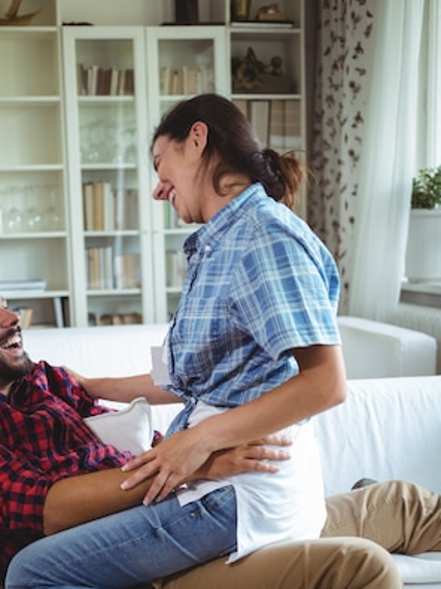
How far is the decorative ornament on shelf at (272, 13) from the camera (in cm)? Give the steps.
Opposite edges: (255, 19), (285, 19)
Actual size ≈ 15.0 cm
Size in the image = 285 - 255 = 30 px
Focal length ≈ 990 px
Depth = focal length · actual size / size in the image = 990 · 15.0 / 30 = 495.0 cm
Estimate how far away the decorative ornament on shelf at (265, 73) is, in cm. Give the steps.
Opposite edges: (231, 82), (293, 82)
Actual size ≈ 31.6 cm
Size in the image = 293 - 231 = 62 px
Depth = focal length · actual size / size in the image = 990 · 31.6 / 62 = 504.6 cm
